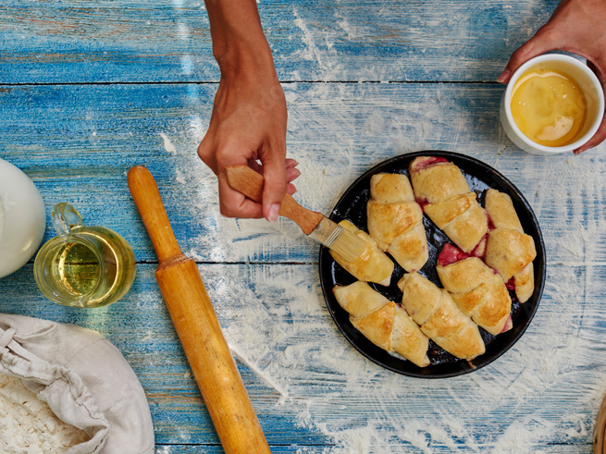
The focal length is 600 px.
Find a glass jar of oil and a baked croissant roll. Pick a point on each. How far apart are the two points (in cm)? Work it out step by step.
Glass jar of oil: at (83, 263), depth ~ 59.9 cm
Baked croissant roll: at (509, 245), depth ~ 55.2 cm
Gap across the image ~ 41.4 cm
Depth gap = 59.9 - 55.2 = 4.7 cm
Total distance = sqrt(gap across the image**2 + depth gap**2) = sqrt(41.4**2 + 4.7**2) = 41.7 cm
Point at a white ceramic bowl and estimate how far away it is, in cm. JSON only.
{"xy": [584, 84], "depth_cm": 54.9}
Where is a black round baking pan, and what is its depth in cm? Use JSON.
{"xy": [436, 242], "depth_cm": 58.3}
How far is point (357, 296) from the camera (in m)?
0.561
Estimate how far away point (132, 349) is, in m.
0.603
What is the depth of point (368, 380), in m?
0.603
